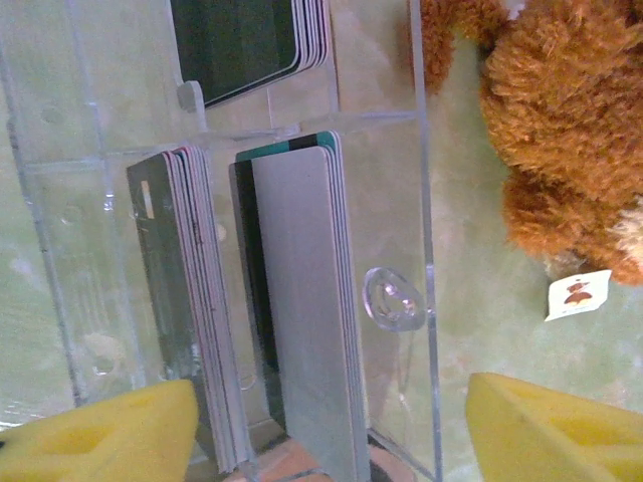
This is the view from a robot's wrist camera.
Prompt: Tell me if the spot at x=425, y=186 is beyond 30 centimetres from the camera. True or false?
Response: false

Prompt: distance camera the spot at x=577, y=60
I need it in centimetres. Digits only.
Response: 14.3

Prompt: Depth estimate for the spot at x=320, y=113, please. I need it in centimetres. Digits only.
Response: 18.3

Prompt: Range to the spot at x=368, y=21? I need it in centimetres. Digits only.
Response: 18.6

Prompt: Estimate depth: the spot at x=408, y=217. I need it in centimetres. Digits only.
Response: 20.9

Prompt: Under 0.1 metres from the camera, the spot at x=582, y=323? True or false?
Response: false

